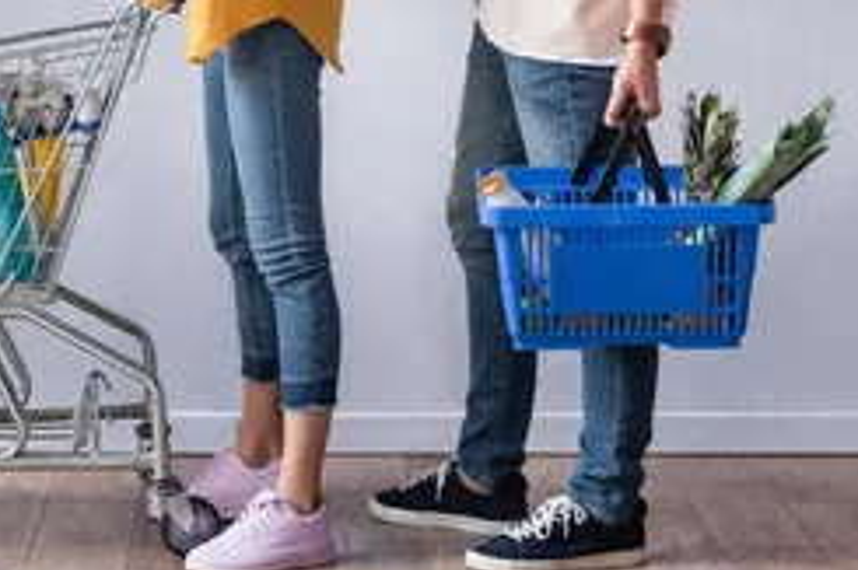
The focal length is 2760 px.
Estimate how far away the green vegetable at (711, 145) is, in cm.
348.4
